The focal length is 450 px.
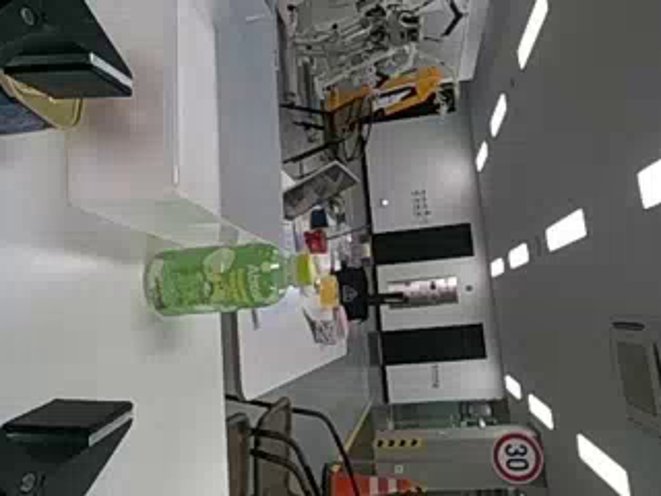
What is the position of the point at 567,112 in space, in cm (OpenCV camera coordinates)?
(223.5, -128.0, 414.6)

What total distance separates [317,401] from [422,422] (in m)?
3.933

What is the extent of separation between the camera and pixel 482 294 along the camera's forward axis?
24.006ft

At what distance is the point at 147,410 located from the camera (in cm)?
39.6

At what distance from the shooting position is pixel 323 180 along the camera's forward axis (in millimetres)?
1022

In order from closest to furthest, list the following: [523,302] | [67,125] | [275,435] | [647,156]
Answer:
[67,125] → [275,435] → [647,156] → [523,302]

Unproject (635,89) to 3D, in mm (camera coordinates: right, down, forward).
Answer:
(2114, -1098, 3021)

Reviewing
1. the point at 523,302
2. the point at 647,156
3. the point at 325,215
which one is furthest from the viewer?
the point at 523,302

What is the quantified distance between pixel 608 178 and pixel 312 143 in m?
2.850

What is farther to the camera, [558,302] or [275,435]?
[558,302]

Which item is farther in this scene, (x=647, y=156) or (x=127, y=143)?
(x=647, y=156)

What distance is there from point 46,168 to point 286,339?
2.890 ft

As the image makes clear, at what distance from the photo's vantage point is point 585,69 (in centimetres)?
373.7

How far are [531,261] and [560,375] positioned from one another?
1.373m

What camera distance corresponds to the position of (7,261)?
278 millimetres

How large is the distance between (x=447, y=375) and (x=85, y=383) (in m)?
7.508

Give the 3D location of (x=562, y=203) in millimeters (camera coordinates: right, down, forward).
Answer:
(2307, -442, 4369)

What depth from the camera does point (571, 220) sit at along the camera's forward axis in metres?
4.146

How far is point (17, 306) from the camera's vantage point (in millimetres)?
281

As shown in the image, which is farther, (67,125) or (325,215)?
(325,215)

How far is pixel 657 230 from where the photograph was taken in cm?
283.5

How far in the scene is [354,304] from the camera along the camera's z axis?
1889 mm

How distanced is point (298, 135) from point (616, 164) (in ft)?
9.261
